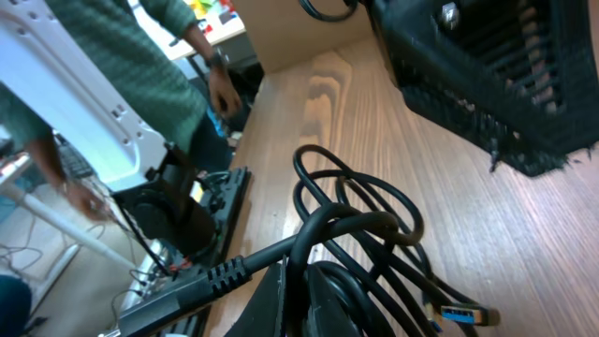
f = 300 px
1. So how far away from us is the surface at [353, 90] in this picture?
I'd say 586 mm.
2. How far is the ribbed strain relief at [220, 274] to the surface at [56, 24]?
Looks like 277 mm.
3. Report the depth value at the ribbed strain relief at [220, 274].
Roughly 100 mm.
4. closer to camera: the surface at [56, 24] or the surface at [377, 116]?
It looks like the surface at [56, 24] is nearer.
5. Depth to the surface at [593, 183], please.
Depth: 289 mm.
